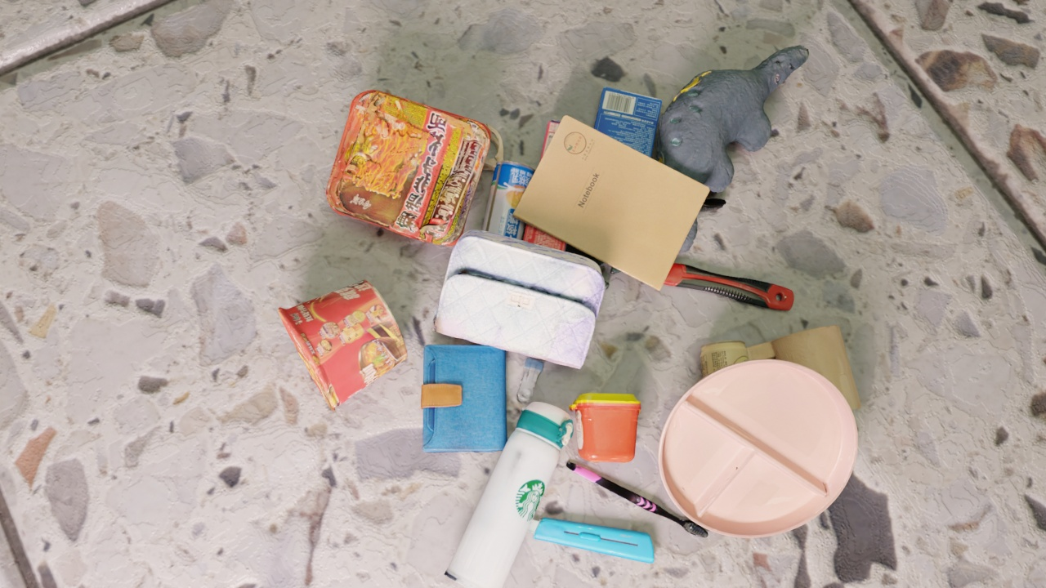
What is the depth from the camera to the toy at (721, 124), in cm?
100.6
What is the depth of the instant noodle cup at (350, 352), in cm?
88.9
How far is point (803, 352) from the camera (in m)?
0.89
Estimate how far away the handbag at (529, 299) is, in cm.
90.7
